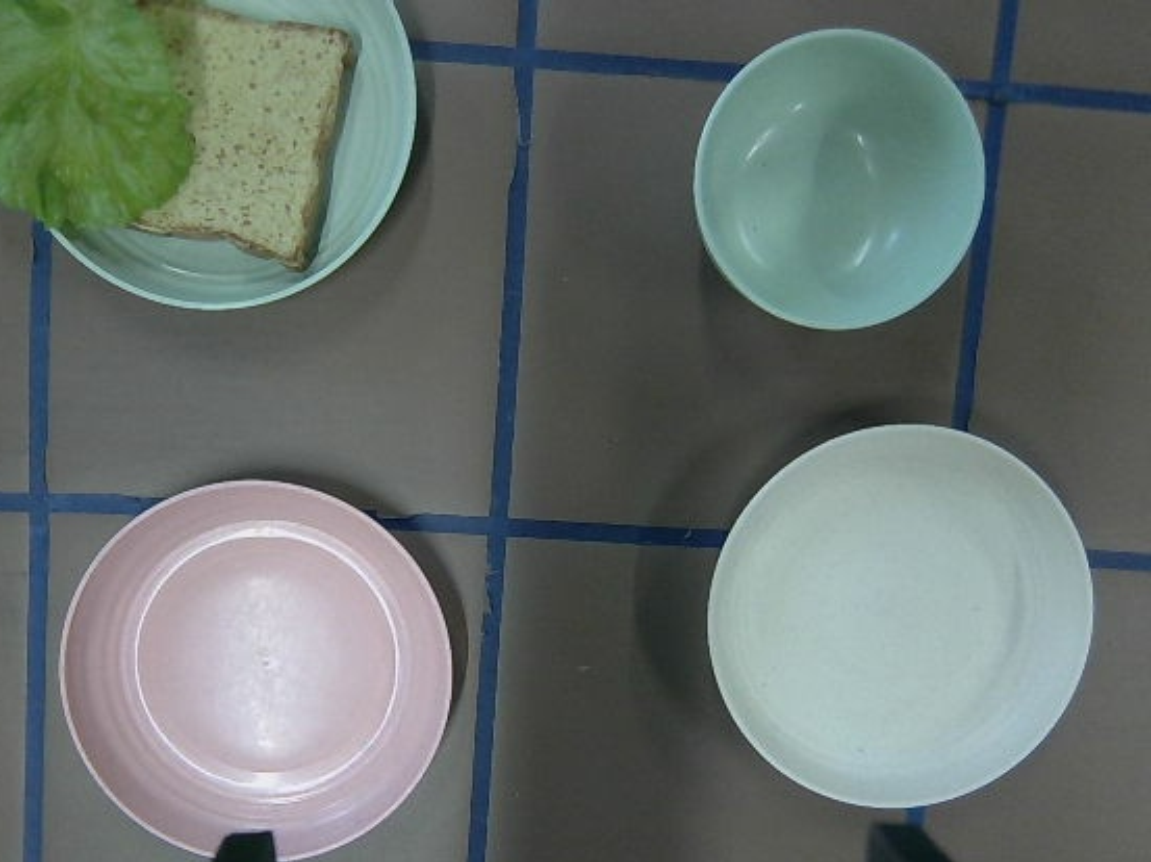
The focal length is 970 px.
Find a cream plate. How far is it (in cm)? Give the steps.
Pixel: (902, 615)
Opposite edges: (708, 617), (1093, 617)
Apparent size = 1093 − 708 = 385 px
Real size ≈ 19.9 cm
Distance from the camera = focal length × real size ÷ apparent size = 970 × 19.9 ÷ 385 = 50.1 cm
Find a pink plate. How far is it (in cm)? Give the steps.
Pixel: (254, 665)
Opposite edges: (61, 654), (449, 685)
Apparent size = √((449 − 61)² + (685 − 654)²) = 389 px
Real size ≈ 20.4 cm
Distance from the camera = focal length × real size ÷ apparent size = 970 × 20.4 ÷ 389 = 50.9 cm
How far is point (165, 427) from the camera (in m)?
0.509
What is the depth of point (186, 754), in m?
0.524
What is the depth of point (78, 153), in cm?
45.9
